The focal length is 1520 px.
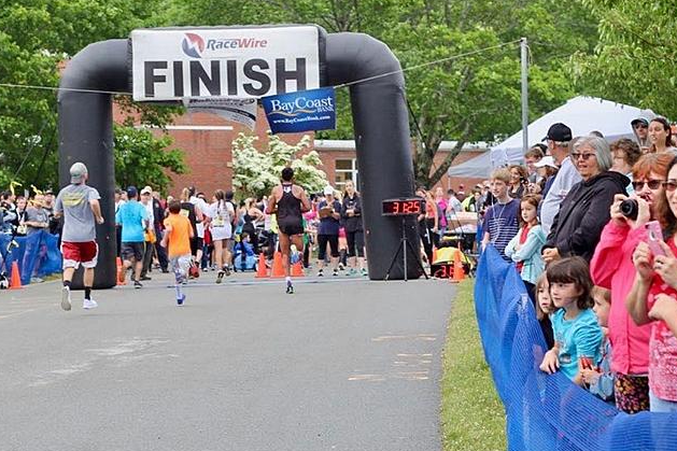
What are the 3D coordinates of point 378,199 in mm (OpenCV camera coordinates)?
(693, -450, 26426)

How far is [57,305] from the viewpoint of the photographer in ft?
72.3

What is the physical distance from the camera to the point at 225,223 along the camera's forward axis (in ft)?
111

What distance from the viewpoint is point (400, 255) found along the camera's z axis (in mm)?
26818

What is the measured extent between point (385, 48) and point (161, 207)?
12.0m

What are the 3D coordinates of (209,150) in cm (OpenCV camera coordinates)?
(-552, -322, 6479)

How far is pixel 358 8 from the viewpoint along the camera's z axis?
5164cm

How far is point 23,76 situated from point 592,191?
33366 mm

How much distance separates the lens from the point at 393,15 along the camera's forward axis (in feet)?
169

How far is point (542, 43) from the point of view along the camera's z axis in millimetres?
55088

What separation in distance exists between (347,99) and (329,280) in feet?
91.4

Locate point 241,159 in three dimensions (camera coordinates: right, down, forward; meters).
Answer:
(-3.94, -2.67, 61.59)

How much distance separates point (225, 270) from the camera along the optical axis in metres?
34.2

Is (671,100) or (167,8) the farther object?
(167,8)

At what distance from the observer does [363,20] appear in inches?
2047

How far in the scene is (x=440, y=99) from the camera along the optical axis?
2068 inches

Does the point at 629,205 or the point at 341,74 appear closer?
the point at 629,205

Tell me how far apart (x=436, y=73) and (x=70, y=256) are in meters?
31.6

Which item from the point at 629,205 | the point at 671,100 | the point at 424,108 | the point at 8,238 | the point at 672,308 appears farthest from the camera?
the point at 424,108

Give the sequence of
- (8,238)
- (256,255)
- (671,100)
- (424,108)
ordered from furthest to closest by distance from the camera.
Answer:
(424,108) > (256,255) > (8,238) > (671,100)

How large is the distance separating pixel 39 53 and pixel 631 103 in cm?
1844

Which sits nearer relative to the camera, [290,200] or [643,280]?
[643,280]

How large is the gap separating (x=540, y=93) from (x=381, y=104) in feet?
90.5
